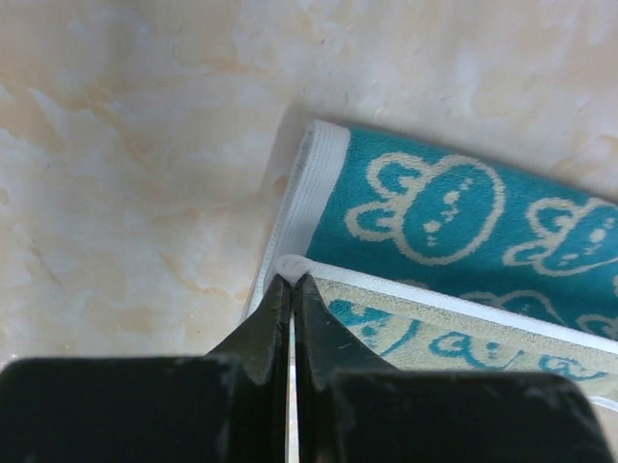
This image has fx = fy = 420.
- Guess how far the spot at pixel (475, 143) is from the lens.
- 18.0 cm
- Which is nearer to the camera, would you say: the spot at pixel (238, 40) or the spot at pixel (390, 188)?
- The spot at pixel (238, 40)
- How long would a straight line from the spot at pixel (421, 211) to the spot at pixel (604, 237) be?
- 9.7 cm
